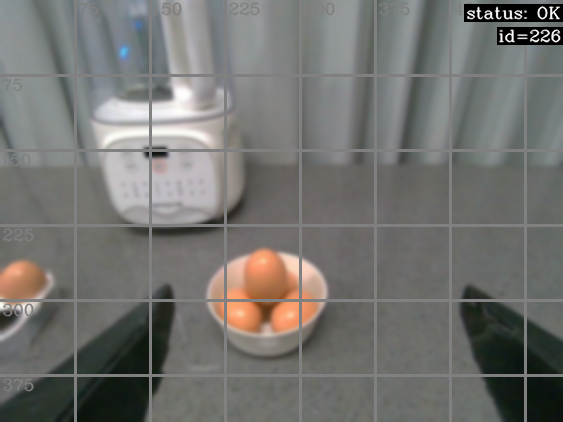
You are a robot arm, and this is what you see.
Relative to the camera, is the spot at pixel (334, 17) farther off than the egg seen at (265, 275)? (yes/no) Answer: yes
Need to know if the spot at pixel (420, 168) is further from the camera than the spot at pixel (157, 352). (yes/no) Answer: yes
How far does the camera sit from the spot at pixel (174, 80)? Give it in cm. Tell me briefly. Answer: Maybe 45.3 cm.
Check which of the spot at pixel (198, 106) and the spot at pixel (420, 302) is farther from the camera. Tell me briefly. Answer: It would be the spot at pixel (198, 106).
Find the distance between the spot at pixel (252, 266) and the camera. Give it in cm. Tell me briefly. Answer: I'd say 33.6 cm.
